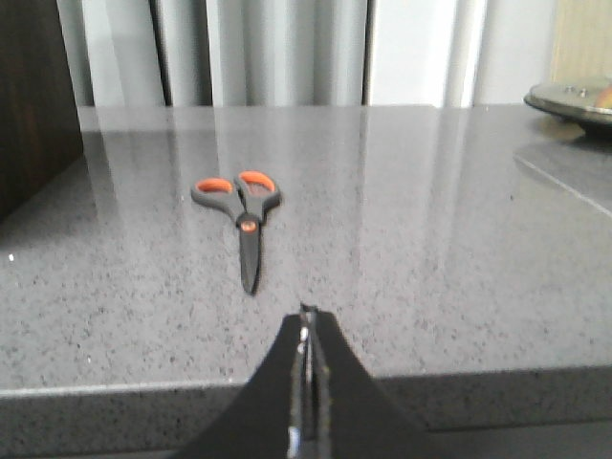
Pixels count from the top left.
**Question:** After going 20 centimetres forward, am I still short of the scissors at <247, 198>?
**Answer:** Yes

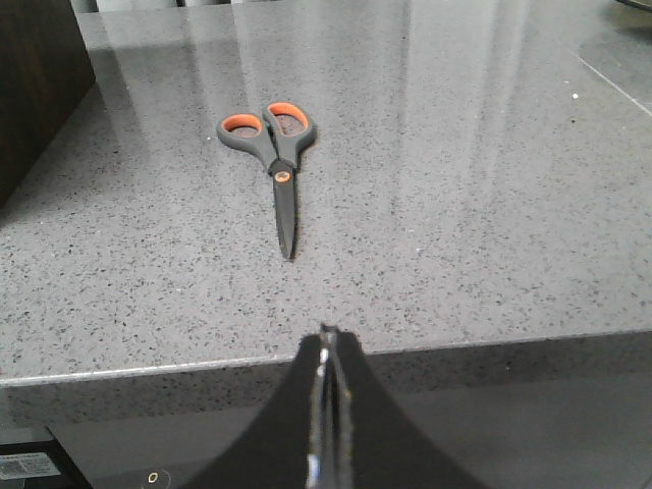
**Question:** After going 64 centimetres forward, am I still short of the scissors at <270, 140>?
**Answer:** No

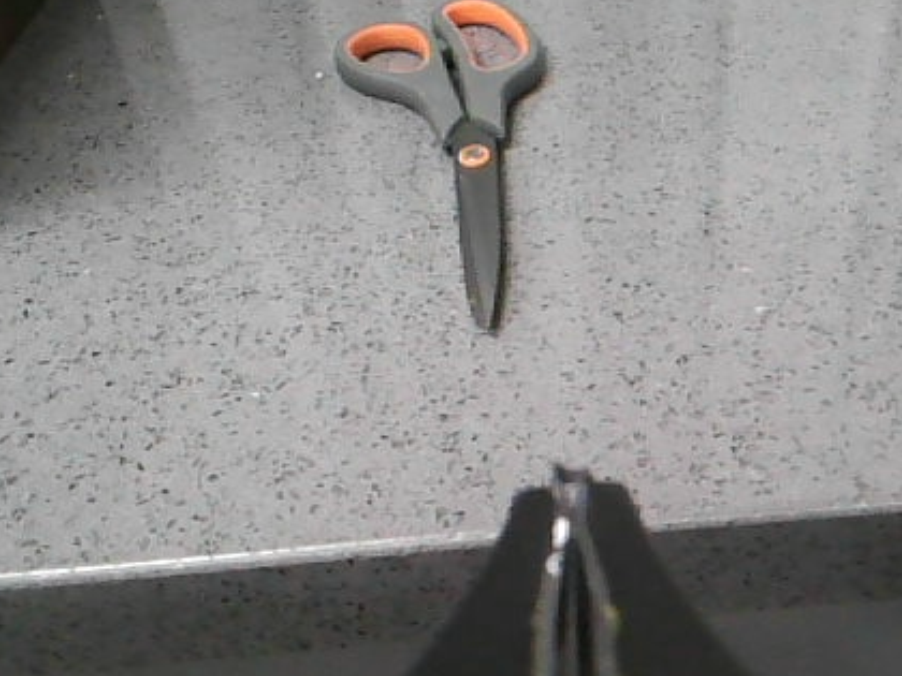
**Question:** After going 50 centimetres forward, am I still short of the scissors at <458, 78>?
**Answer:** No

